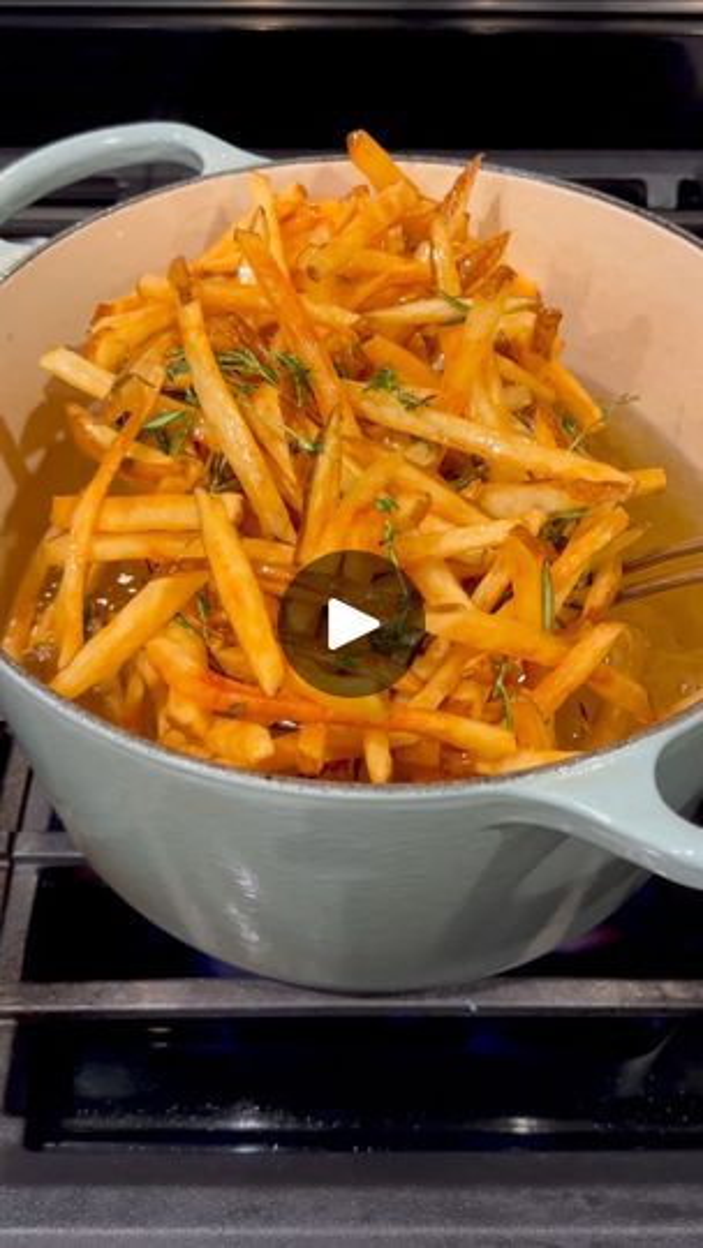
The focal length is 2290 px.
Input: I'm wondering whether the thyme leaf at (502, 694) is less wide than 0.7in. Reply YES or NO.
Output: YES.
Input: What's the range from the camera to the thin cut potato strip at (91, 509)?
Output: Approx. 31in.
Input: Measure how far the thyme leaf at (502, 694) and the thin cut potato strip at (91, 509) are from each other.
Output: Approx. 6in.
